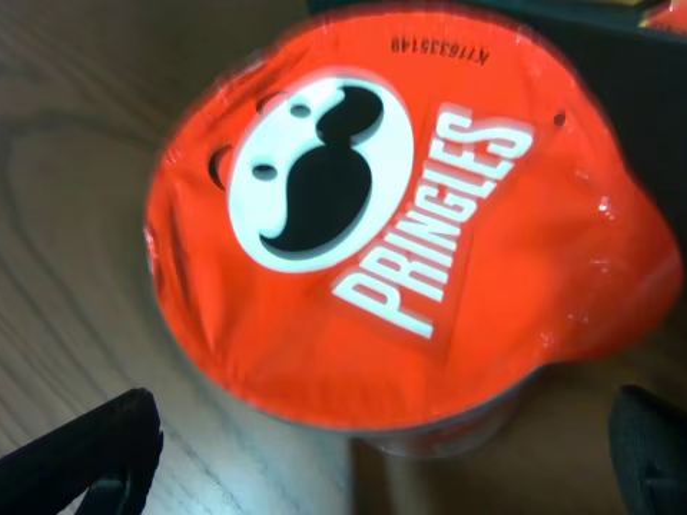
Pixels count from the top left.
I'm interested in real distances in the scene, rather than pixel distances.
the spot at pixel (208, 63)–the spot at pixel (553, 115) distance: 9 in
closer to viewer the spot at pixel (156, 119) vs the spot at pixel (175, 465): The spot at pixel (175, 465)
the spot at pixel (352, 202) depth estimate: 3 in
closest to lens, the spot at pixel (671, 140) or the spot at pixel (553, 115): The spot at pixel (553, 115)
